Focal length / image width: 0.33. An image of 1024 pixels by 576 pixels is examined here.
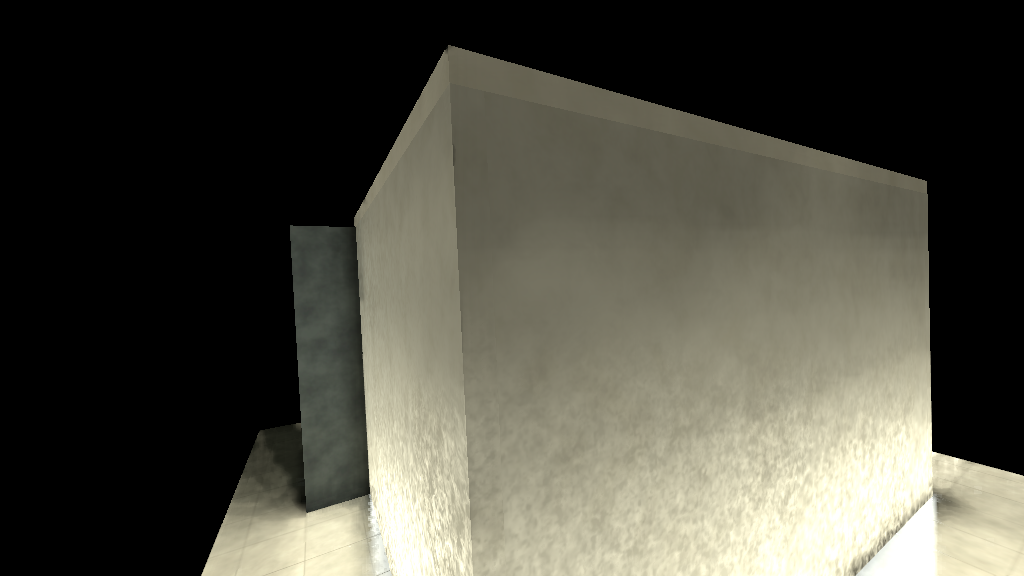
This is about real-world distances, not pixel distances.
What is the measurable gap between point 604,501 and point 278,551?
2686mm

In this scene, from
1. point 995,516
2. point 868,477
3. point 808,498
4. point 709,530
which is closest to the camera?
point 709,530

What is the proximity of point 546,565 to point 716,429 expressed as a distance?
2.926 feet

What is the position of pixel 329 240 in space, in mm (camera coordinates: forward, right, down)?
(3086, -1568, -408)

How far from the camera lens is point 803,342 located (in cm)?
186.0

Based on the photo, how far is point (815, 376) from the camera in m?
1.923

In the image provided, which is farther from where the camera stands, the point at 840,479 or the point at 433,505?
the point at 840,479

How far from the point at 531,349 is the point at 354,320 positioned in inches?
101.01

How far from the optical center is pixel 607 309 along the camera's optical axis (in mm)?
1213

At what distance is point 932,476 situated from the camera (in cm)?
312.6

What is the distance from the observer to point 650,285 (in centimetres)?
131.3

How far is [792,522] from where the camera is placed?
1805 mm

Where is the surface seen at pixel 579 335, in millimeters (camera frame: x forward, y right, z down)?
(1155, 217, 153)

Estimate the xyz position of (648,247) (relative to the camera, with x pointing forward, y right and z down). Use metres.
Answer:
(1.308, 0.497, -0.147)

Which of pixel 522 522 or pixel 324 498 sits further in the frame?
pixel 324 498

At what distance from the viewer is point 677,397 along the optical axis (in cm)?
138.4

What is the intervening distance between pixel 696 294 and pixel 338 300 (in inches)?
110.47

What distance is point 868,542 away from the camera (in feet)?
7.409

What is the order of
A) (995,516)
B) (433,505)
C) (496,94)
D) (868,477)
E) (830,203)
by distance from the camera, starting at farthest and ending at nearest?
1. (995,516)
2. (868,477)
3. (830,203)
4. (433,505)
5. (496,94)

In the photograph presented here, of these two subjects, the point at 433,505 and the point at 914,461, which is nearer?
the point at 433,505

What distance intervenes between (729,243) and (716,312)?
309mm

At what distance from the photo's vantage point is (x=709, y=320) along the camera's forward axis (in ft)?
4.859

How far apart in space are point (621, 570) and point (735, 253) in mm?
1318
